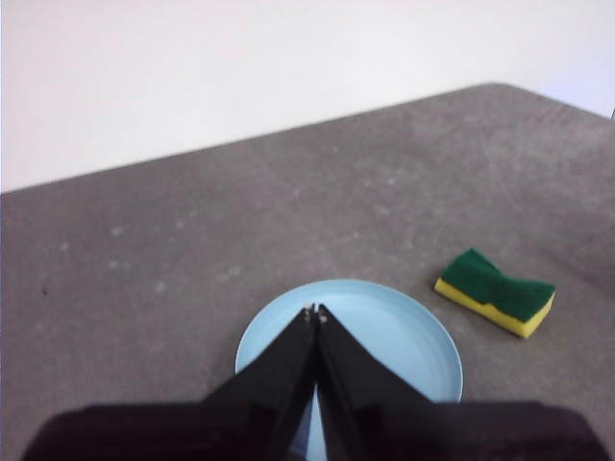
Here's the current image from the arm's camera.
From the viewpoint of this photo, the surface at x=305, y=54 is 33.3 in away.
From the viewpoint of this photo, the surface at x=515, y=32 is 43.6 in away.
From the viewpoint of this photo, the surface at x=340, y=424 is 3.4 in away.
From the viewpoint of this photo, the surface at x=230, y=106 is 32.5 in away.
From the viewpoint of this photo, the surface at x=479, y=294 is 18.7 in away.
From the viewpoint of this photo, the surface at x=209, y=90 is 31.1 in away.
